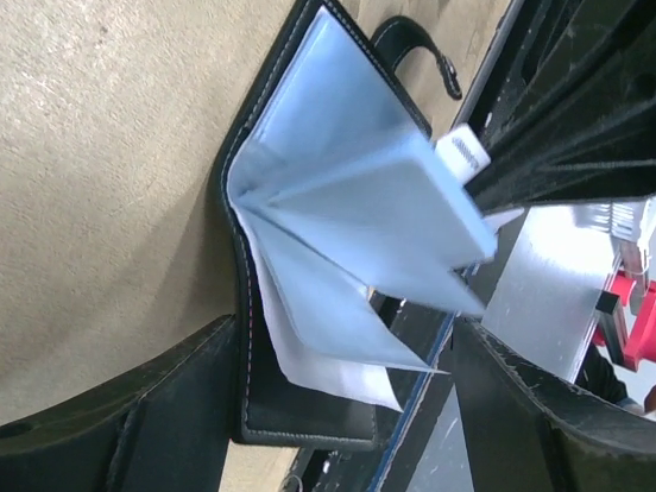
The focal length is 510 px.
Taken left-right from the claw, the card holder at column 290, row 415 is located 0.02 m left.
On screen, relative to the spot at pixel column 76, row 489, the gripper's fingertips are higher.
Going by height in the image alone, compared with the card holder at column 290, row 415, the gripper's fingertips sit higher.
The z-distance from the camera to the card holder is 0.17 m.
